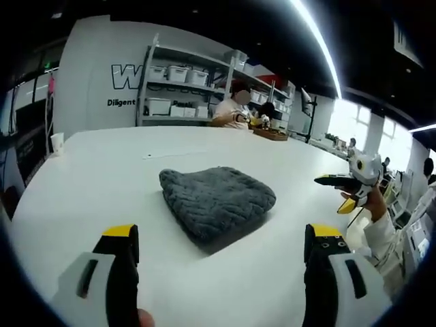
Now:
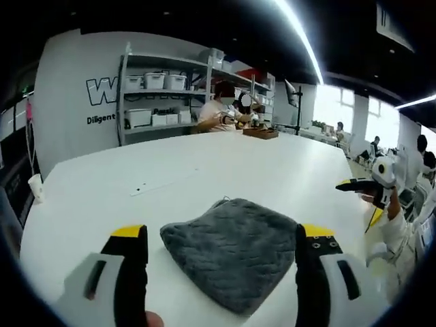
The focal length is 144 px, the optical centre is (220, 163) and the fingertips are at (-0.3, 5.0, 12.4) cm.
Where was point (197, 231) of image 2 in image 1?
[187, 178]
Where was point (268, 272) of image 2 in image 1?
[233, 212]
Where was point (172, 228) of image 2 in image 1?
[169, 171]
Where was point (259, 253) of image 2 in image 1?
[231, 199]
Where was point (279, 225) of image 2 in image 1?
[255, 187]
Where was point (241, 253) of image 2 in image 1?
[217, 196]
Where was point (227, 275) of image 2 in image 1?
[199, 205]
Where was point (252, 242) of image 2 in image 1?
[228, 192]
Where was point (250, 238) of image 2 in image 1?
[228, 189]
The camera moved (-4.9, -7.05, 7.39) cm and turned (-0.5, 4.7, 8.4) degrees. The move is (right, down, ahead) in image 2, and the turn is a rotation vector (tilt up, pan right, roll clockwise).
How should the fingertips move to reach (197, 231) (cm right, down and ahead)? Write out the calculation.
Same point in image 1: (187, 178)
Lens distortion: too large to triangulate
Depth ≈ 21.0 cm
Right of the camera ≈ -3.8 cm
Down from the camera ≈ 11.0 cm
From the fingertips = (right, down, depth) - fingertips = (-3.8, 11.0, 21.0) - (-0.3, 5.0, 12.4) = (-3.5, 6.0, 8.6) cm
Would closing now pinch that exact spot? no
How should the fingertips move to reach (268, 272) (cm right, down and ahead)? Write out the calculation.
Same point in image 1: (233, 212)
Lens distortion: too large to triangulate
Depth ≈ 14.0 cm
Right of the camera ≈ 6.1 cm
Down from the camera ≈ 14.2 cm
From the fingertips = (right, down, depth) - fingertips = (6.1, 14.2, 14.0) - (-0.3, 5.0, 12.4) = (6.4, 9.2, 1.6) cm
Would closing now pinch that exact spot? no
